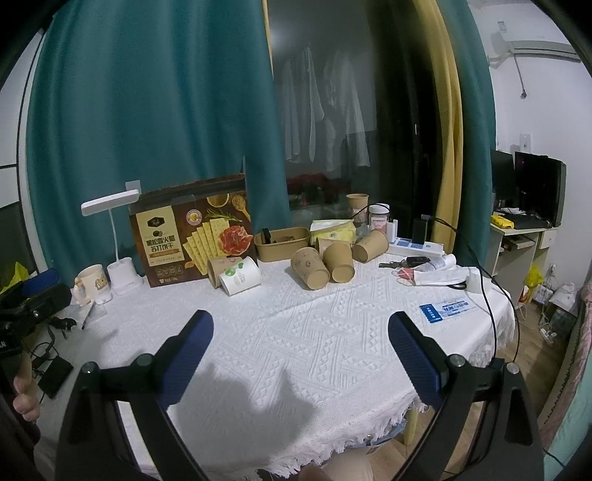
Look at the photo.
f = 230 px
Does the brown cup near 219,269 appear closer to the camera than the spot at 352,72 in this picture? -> yes
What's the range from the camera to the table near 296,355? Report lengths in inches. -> 12.8 inches
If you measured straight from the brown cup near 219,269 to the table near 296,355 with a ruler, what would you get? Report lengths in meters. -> 0.289 meters
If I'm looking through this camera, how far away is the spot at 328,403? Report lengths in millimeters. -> 239 millimeters
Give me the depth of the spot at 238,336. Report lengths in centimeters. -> 37.5 centimeters
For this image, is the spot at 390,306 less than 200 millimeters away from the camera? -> no
